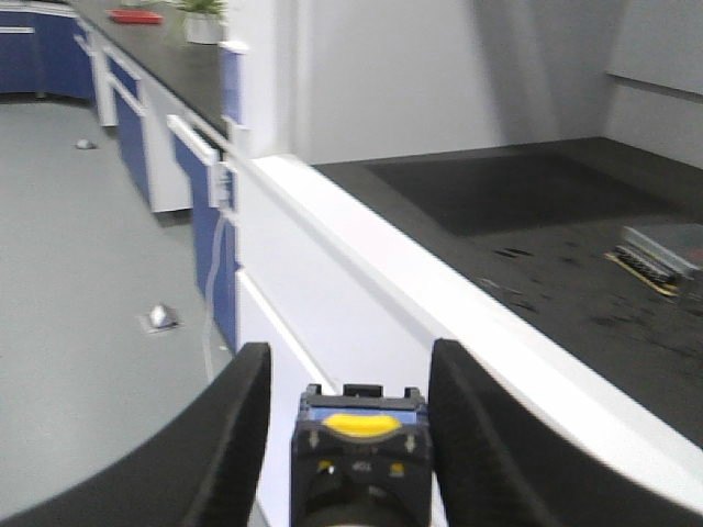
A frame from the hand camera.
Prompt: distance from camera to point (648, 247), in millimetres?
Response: 598mm

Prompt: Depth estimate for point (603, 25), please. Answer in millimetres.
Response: 1078mm

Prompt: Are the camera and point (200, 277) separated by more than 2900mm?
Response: nope

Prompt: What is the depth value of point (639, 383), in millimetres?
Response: 438mm

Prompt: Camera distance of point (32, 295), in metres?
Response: 1.982m

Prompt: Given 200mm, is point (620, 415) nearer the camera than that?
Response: nope

